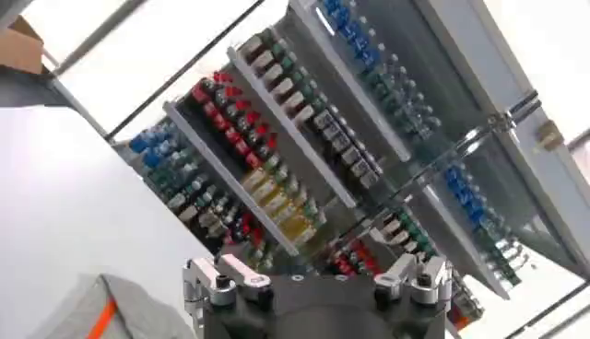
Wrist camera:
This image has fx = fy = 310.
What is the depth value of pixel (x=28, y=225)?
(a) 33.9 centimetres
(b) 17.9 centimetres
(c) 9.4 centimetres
(a) 33.9 centimetres
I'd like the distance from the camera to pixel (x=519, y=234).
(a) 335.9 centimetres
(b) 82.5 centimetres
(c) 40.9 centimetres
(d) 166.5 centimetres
(d) 166.5 centimetres
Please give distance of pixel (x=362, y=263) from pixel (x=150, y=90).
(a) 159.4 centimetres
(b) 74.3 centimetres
(a) 159.4 centimetres
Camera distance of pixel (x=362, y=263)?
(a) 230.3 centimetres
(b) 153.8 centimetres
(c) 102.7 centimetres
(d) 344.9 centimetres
(b) 153.8 centimetres
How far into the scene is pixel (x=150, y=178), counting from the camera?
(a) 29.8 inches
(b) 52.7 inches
(b) 52.7 inches
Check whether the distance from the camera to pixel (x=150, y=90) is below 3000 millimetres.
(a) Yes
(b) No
(a) Yes
